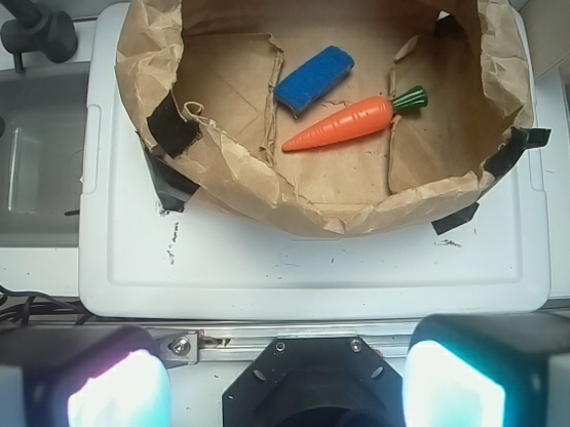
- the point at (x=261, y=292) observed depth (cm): 28.1
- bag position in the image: (x=299, y=198)
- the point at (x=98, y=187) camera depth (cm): 29.3
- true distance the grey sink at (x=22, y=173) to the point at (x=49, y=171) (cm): 3.5
